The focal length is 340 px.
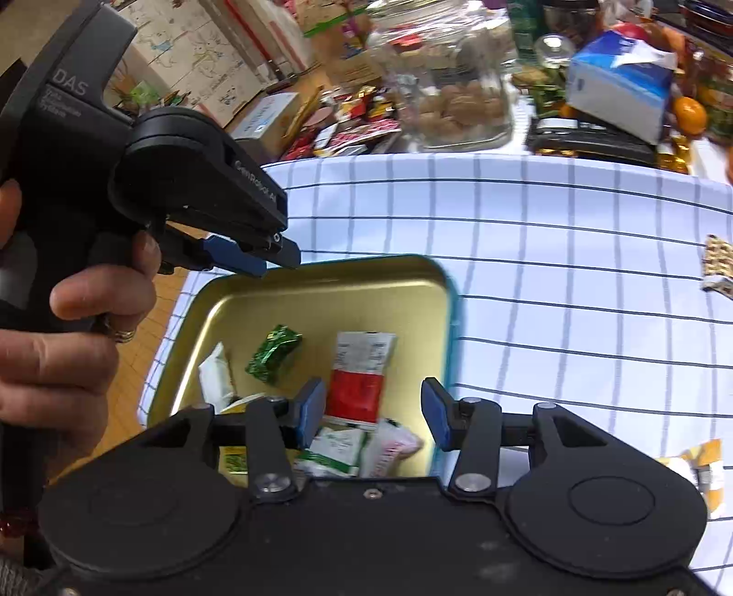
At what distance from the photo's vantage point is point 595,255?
23.0 cm

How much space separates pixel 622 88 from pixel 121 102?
265.8 cm

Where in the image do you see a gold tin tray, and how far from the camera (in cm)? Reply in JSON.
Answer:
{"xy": [321, 273], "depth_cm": 31.6}

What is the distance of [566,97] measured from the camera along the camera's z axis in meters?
0.262

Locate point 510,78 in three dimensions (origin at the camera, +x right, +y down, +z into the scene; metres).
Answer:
(0.171, -0.282, 0.341)

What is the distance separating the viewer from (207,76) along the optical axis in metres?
1.750

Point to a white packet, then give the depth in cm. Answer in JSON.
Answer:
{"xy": [216, 376], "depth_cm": 30.7}

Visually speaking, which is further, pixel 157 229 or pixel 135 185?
pixel 157 229

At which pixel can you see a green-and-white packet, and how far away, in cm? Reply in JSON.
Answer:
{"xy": [339, 447], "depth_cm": 22.0}

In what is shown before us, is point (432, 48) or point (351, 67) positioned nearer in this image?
point (432, 48)

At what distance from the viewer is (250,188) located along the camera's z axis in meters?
0.114

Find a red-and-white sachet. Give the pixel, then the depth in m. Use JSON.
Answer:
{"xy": [362, 372], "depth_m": 0.256}

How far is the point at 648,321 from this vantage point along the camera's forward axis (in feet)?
0.615

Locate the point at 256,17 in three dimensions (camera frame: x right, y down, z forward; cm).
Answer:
(-78.3, -187.6, 157.5)

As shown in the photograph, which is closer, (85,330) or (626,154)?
(85,330)

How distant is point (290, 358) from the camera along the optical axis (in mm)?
305

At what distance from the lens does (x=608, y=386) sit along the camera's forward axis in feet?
0.601

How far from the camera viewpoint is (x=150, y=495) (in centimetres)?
4.4

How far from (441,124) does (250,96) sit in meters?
2.395

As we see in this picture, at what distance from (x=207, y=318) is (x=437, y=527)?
1.328 ft

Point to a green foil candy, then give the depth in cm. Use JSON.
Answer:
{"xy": [274, 353], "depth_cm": 29.9}

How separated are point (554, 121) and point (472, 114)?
0.293 ft

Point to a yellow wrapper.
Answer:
(701, 468)
